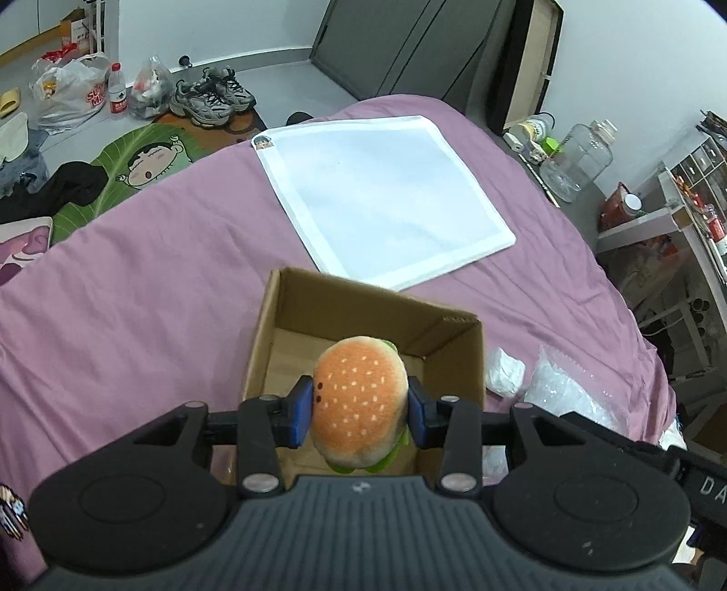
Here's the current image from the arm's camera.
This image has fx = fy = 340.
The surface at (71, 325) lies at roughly 21.4 cm from the camera.
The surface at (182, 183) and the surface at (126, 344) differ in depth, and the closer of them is the surface at (126, 344).
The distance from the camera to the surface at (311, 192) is 35.2 cm.
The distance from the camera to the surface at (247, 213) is 31.7 cm.
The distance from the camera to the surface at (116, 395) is 21.2 cm.
